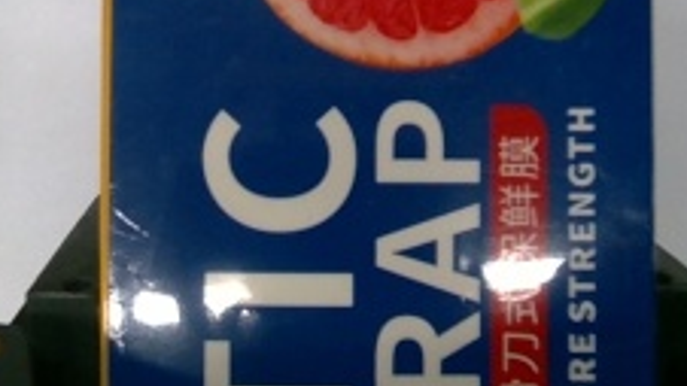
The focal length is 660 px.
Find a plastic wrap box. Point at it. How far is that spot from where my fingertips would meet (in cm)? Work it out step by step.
Where the fingertips would meet: pixel (333, 214), depth ~ 11.2 cm
Plastic wrap box: pixel (378, 208), depth ~ 5.7 cm
Forward = object depth - fingertip depth = 5.7 - 11.2 = -5.5 cm
Right of the fingertips ~ -0.1 cm
Down from the fingertips ~ -0.4 cm
Total distance = sqrt(forward**2 + right**2 + down**2) = sqrt((-5.5)**2 + (-0.1)**2 + (-0.4)**2) = 5.5 cm
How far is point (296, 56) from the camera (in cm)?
5.7
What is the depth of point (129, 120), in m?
0.058
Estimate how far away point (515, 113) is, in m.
0.056
